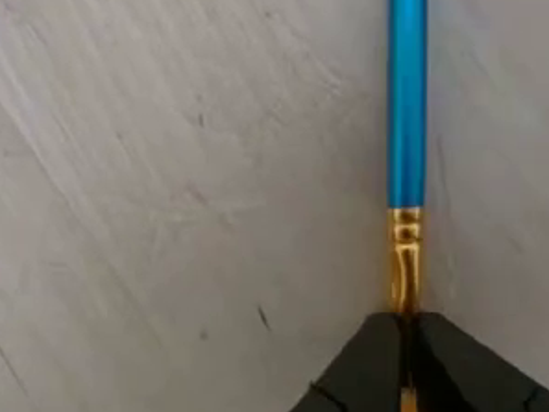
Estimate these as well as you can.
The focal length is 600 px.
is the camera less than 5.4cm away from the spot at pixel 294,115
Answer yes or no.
no

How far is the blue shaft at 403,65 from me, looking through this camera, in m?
0.078m or so.

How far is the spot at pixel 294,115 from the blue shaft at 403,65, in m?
Close to 0.016m.

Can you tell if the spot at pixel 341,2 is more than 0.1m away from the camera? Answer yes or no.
no

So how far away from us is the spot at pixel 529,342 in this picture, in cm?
I'd estimate 8.3cm.

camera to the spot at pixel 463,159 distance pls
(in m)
0.080m or so.

